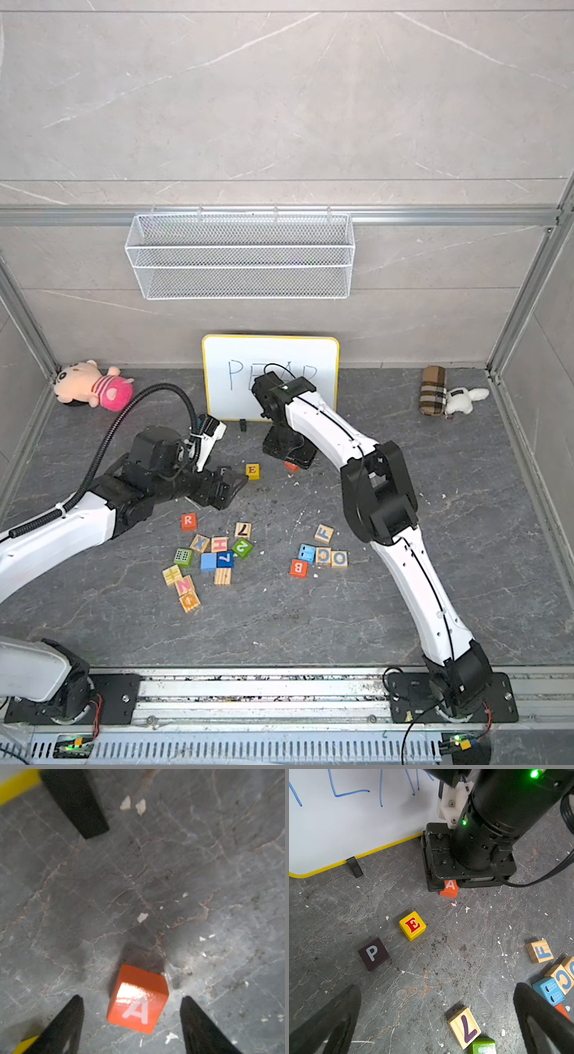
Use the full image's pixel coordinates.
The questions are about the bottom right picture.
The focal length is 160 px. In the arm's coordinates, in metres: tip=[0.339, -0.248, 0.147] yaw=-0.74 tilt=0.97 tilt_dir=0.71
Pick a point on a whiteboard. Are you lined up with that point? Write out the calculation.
Whiteboard: at (321, 830)
Spot straight below the gripper: (421, 995)
Offset right in the picture ≈ -0.147 m
Offset up in the picture ≈ 0.183 m
Picture right, in the arm's axes = (cos(yaw), sin(yaw)) = (cos(-0.74), sin(-0.74)) = (0.738, -0.674)
Picture up, in the arm's axes = (-sin(yaw), cos(yaw)) = (0.674, 0.738)
Move = offset right × picture right + offset up × picture up = -0.147 × (0.738, -0.674) + 0.183 × (0.674, 0.738) = (0.015, 0.234) m
Target = tip + move = (0.339, -0.248) + (0.015, 0.234) = (0.354, -0.014) m
Distance to move = √(0.015² + 0.234²) = 0.234 m
Lined up (within 0.02 m)? 0.234 ≥ 0.02, so no
